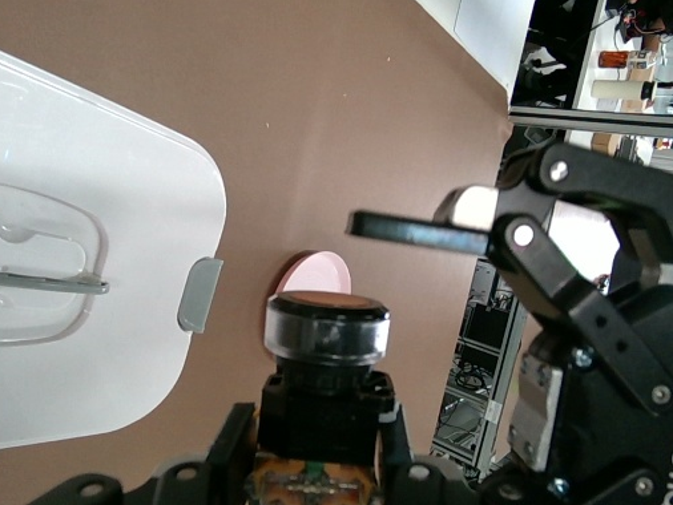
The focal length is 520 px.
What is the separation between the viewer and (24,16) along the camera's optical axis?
0.421m

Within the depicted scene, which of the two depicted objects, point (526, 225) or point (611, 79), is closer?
point (526, 225)

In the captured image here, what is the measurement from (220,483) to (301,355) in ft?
0.125

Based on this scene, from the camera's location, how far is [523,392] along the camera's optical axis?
15.6cm

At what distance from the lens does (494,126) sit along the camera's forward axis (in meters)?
1.253

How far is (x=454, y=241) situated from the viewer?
6.17 inches

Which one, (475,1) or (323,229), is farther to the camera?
(475,1)

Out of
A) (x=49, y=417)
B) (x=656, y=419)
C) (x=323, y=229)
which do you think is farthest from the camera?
(x=323, y=229)

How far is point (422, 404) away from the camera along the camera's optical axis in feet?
4.170

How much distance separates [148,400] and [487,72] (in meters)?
1.019

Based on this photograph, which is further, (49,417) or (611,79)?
(611,79)

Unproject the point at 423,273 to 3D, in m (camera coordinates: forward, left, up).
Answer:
(1.115, -0.189, -0.045)

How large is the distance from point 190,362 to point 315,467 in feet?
1.756

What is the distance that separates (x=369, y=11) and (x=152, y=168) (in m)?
0.529

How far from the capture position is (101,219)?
0.353m

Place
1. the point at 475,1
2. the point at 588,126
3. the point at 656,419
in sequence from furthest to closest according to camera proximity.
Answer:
the point at 588,126, the point at 475,1, the point at 656,419

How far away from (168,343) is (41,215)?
145mm

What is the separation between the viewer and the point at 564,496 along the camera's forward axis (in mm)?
141

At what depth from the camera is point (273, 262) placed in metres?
0.723

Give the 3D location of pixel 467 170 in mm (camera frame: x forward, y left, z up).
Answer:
(1178, -301, 188)

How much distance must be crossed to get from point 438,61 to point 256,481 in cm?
94.8

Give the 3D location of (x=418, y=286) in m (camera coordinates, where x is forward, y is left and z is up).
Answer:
(1.104, -0.176, -0.073)

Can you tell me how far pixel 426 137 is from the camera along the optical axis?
0.988 meters
